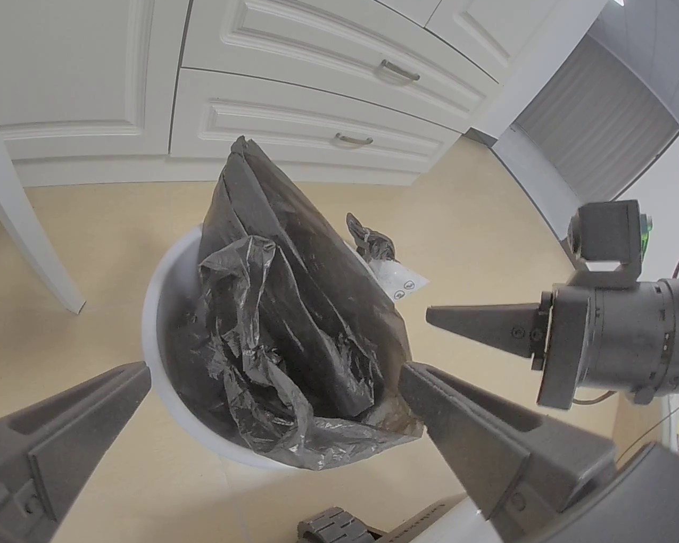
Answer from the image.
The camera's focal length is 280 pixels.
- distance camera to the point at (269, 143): 508 mm
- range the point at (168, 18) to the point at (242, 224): 319 mm
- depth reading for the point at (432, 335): 663 mm
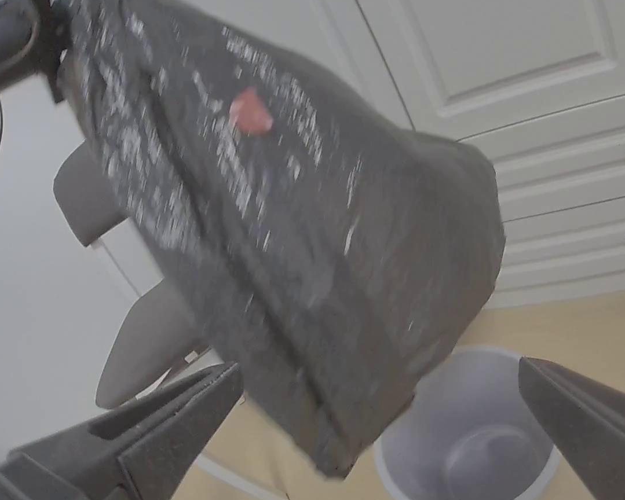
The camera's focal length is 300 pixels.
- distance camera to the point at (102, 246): 659 mm
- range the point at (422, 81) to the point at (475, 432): 615 mm
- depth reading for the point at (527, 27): 282 mm
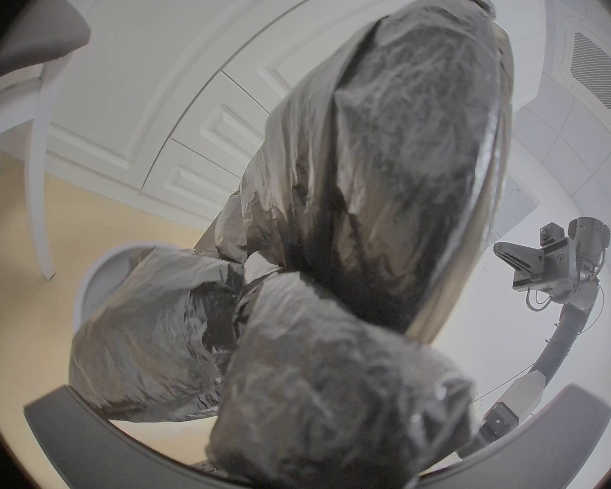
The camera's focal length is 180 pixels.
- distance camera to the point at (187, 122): 318 mm
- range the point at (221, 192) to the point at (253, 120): 231 mm
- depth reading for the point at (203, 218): 571 mm
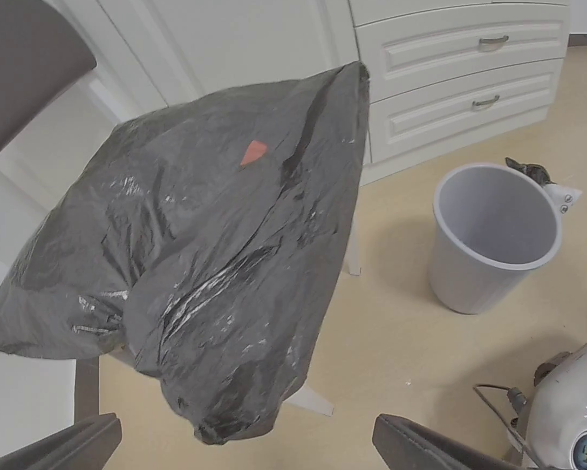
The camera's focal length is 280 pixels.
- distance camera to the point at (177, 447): 500 mm
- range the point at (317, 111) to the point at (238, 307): 212 mm
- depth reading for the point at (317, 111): 268 mm
